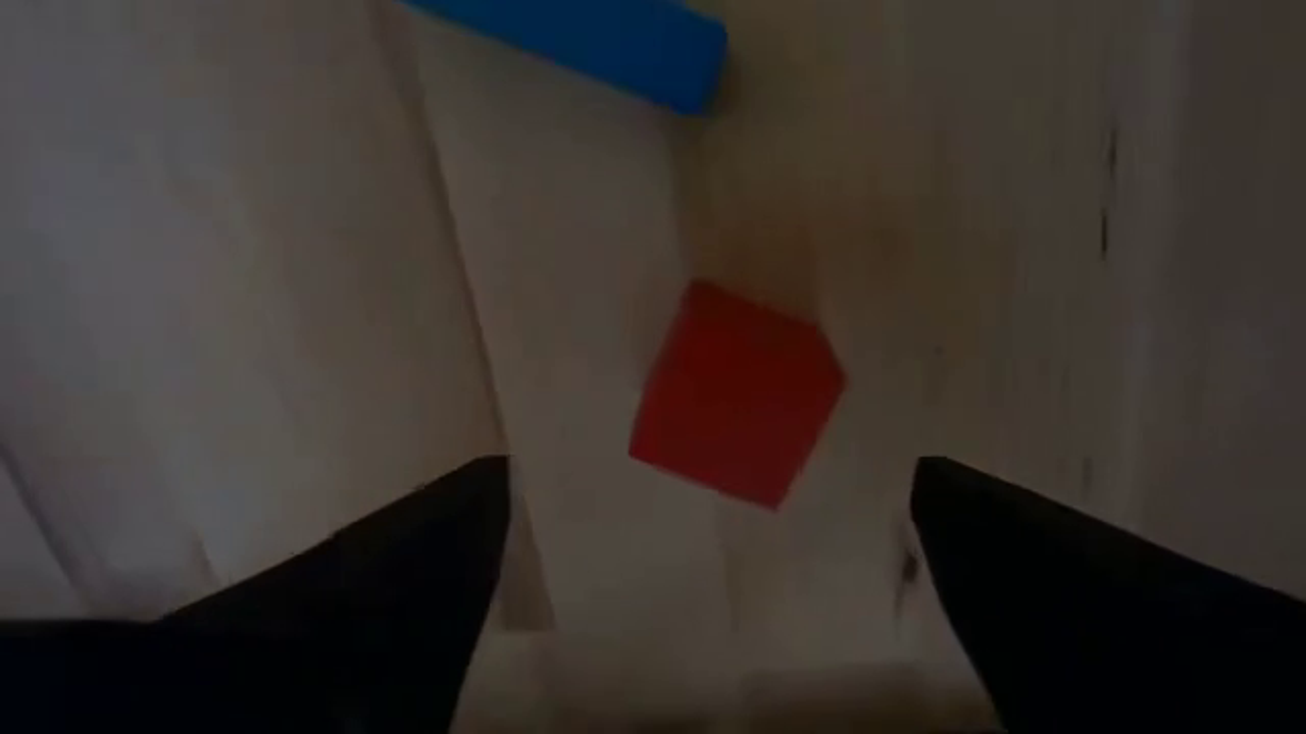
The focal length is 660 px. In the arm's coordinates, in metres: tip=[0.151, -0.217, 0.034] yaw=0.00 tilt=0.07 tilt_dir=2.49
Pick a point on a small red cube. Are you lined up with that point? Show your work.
Small red cube: at (735, 392)
Spot straight below the gripper: (716, 457)
Gap right in the picture ≈ 0.003 m
Gap up in the picture ≈ 0.012 m
Picture right, in the arm's axes = (cos(yaw), sin(yaw)) = (cos(0.00), sin(0.00)) = (1.000, 0.000)
Picture up, in the arm's axes = (-sin(yaw), cos(yaw)) = (0.000, 1.000)
Move = gap right × picture right + gap up × picture up = 0.003 × (1.000, 0.000) + 0.012 × (0.000, 1.000) = (0.003, 0.012) m
Goal = tip + move = (0.151, -0.217) + (0.003, 0.012) = (0.154, -0.205) m
Length of the move = √(0.003² + 0.012²) = 0.012 m
Lined up (within 0.02 m)? 0.012 < 0.02, so yes
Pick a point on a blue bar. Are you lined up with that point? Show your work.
Blue bar: at (592, 43)
Spot straight below the gripper: (716, 457)
Gap right in the picture ≈ -0.020 m
Gap up in the picture ≈ 0.069 m
Picture right, in the arm's axes = (cos(yaw), sin(yaw)) = (cos(0.00), sin(0.00)) = (1.000, 0.000)
Picture up, in the arm's axes = (-sin(yaw), cos(yaw)) = (0.000, 1.000)
Move = gap right × picture right + gap up × picture up = -0.020 × (1.000, 0.000) + 0.069 × (0.000, 1.000) = (-0.020, 0.069) m
Goal = tip + move = (0.151, -0.217) + (-0.020, 0.069) = (0.131, -0.148) m
Length of the move = √((-0.020)² + 0.069²) = 0.072 m
Lined up (within 0.02 m)? 0.072 ≥ 0.02, so no
